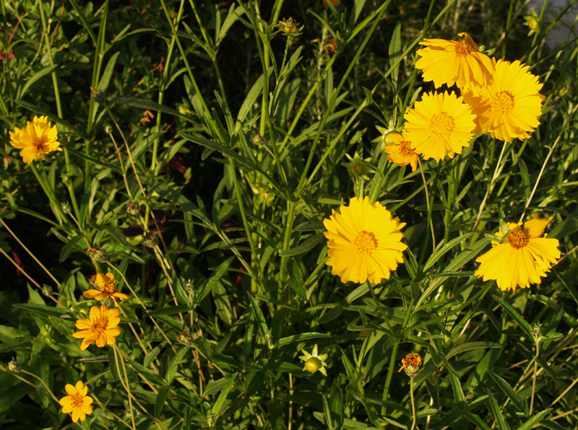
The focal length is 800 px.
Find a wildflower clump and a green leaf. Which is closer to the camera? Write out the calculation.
Wildflower clump: pixel (363, 242), depth ≈ 48.6 cm
Green leaf: pixel (212, 281), depth ≈ 55.6 cm
Compare the depths: 48.6 < 55.6
Answer: wildflower clump
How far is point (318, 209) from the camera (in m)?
0.62
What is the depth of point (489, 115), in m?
0.50
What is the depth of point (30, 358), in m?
0.64
